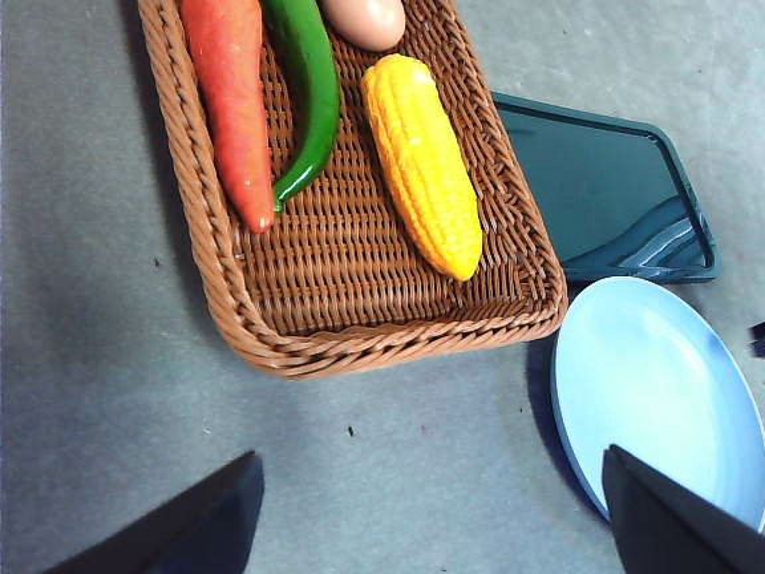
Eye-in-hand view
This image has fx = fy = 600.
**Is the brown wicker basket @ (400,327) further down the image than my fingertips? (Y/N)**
N

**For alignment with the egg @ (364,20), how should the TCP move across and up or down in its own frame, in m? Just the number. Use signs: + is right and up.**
(-0.046, 0.114)

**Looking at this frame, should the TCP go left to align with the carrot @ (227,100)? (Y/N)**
Y

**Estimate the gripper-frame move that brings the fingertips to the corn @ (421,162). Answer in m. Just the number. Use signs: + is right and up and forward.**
(-0.009, 0.035, 0.245)

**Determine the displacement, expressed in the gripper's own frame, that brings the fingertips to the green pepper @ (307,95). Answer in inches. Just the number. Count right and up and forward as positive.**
(-2.9, 2.8, 10.2)

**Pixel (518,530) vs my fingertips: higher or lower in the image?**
lower

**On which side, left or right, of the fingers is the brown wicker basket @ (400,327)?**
left

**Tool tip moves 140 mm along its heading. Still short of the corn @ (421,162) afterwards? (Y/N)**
Y

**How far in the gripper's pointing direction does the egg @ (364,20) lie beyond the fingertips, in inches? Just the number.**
12.6

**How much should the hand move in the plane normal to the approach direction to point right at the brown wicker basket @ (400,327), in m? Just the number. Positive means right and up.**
(-0.018, -0.036)

